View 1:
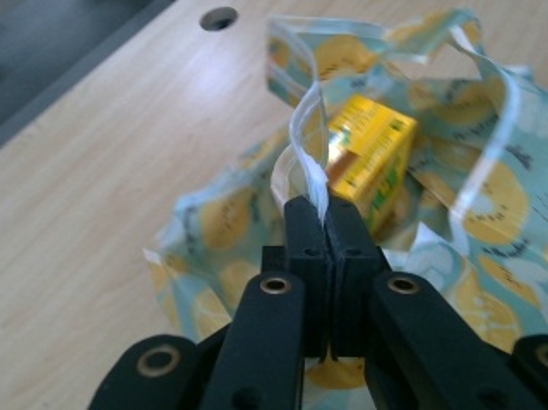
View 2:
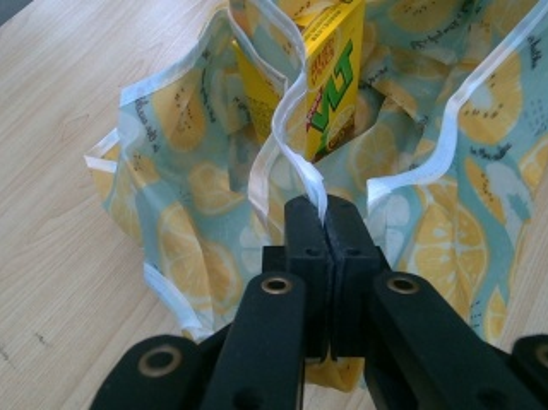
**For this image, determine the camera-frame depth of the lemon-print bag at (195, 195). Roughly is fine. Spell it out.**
Two hundred forty-nine millimetres.

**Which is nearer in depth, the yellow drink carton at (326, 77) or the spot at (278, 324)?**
The spot at (278, 324).

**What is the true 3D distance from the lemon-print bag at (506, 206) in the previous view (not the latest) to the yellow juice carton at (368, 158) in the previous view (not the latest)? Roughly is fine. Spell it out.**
Seventy-four millimetres.

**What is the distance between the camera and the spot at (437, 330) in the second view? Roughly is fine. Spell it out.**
Fifty-nine millimetres.

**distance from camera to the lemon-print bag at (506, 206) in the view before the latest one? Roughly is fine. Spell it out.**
One hundred eighty-nine millimetres.

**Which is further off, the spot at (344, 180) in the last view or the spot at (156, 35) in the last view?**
The spot at (156, 35) in the last view.

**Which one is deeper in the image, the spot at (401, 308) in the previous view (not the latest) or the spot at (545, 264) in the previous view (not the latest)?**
The spot at (545, 264) in the previous view (not the latest).

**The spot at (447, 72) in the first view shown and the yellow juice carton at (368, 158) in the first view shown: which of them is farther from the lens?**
The spot at (447, 72) in the first view shown.

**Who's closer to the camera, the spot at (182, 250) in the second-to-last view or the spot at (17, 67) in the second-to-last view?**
The spot at (182, 250) in the second-to-last view.

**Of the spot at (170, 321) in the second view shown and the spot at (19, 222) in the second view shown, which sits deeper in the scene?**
The spot at (19, 222) in the second view shown.

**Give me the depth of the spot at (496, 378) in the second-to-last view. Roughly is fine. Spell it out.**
Forty-nine millimetres.

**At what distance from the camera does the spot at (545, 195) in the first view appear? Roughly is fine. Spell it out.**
One hundred eighty-seven millimetres.

